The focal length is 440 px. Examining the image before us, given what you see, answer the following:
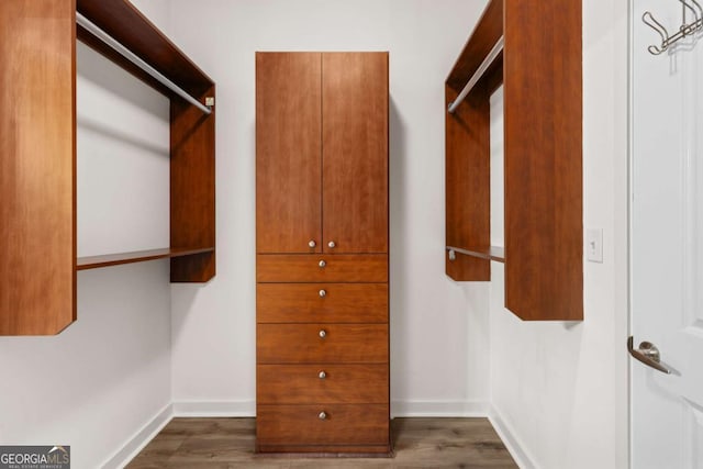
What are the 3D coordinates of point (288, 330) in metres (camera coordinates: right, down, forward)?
(-0.31, 0.48, 2.17)

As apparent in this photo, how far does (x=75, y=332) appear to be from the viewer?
67.2 inches

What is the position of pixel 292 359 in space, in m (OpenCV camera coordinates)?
(-0.29, 0.62, 2.16)

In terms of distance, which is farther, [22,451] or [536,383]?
[536,383]

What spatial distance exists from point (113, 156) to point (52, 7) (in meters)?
0.80

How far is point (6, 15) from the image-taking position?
1.25 metres

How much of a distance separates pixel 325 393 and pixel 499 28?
1849 mm

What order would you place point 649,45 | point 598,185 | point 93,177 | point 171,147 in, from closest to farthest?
point 649,45 → point 598,185 → point 93,177 → point 171,147

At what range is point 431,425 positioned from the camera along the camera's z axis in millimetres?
2469

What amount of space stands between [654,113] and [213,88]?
2161 mm

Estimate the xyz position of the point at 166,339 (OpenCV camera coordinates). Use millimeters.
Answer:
(-1081, 616, 2545)

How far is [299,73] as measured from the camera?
2.14 m

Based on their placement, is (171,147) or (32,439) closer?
(32,439)

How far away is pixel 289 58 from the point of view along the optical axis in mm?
2141

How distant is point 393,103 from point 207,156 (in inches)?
44.6

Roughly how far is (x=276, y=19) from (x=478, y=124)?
1.34 metres

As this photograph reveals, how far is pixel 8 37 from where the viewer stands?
4.12ft

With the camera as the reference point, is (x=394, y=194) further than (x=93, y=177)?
Yes

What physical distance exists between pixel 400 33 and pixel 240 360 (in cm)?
217

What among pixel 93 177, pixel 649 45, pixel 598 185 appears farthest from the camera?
pixel 93 177

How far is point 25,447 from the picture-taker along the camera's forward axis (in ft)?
4.87

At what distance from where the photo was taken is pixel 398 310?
8.54 feet

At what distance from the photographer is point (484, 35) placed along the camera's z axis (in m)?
1.91
